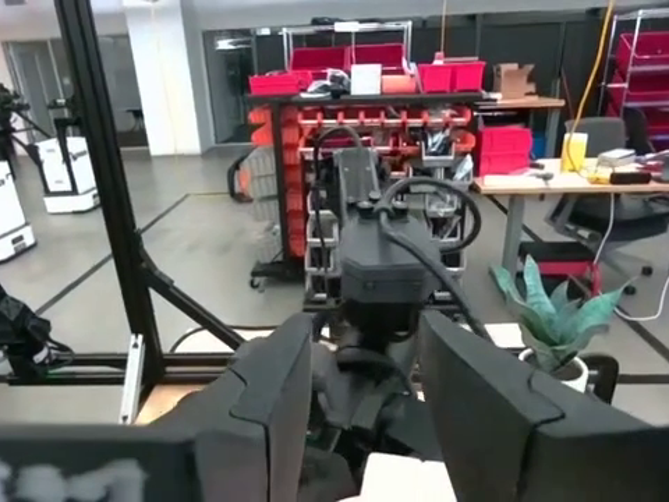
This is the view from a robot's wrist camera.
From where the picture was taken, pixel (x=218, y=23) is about 5.10 m away.
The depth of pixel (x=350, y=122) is 2.17 m.
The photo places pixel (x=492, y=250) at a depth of 3.38 m.
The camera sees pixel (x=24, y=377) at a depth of 0.80 m.
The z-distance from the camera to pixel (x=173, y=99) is 5.46 m.
